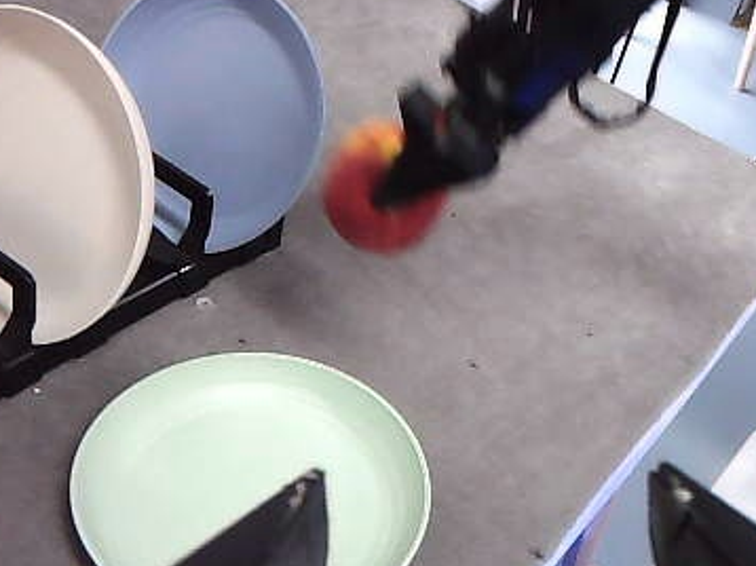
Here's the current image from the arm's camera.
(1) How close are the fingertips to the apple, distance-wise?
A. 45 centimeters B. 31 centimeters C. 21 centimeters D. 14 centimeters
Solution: A. 45 centimeters
